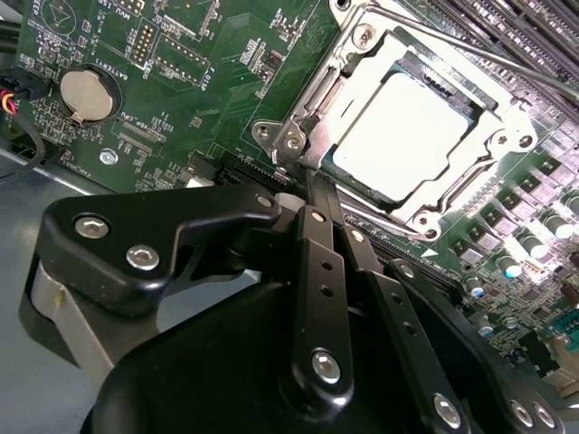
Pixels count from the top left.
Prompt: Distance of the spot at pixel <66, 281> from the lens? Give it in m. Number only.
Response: 0.069

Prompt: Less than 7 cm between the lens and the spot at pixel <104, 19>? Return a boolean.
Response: False

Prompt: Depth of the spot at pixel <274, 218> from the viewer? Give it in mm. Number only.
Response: 110

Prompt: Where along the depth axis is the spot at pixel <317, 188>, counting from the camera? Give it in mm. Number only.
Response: 139

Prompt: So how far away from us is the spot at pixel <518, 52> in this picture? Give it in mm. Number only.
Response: 129

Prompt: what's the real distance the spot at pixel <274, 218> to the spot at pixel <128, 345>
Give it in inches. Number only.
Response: 2.2

